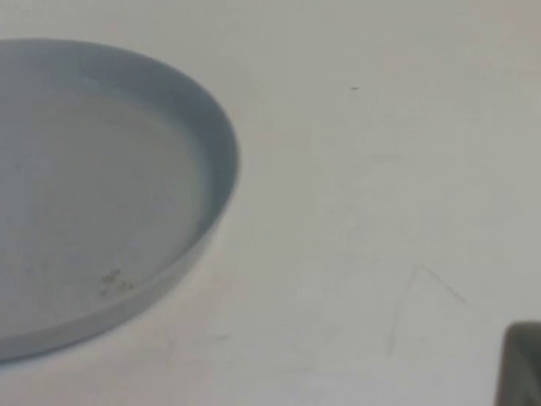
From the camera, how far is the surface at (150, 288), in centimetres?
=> That's 31.7 cm.
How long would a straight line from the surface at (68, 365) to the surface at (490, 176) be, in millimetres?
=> About 186 mm.
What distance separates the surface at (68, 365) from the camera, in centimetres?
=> Somewhere near 30.2 cm.
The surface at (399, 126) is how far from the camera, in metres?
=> Depth: 0.404 m.
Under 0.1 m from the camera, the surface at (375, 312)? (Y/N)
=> N.
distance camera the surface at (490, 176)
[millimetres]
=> It's about 379 mm away.
